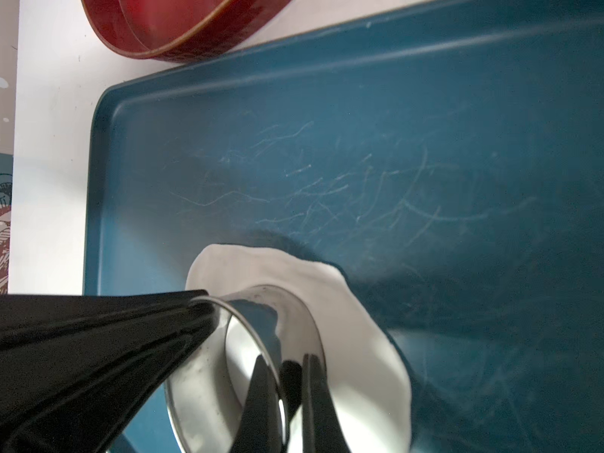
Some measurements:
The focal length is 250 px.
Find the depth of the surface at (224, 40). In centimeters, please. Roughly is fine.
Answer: 14 cm
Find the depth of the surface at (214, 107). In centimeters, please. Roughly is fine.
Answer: 15 cm
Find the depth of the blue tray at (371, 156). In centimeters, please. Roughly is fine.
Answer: 10 cm
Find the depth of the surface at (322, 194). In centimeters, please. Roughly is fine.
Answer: 11 cm
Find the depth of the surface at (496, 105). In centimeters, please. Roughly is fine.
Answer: 8 cm
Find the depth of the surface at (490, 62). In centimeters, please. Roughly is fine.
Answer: 8 cm
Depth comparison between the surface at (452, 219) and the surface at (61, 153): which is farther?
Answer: The surface at (61, 153)
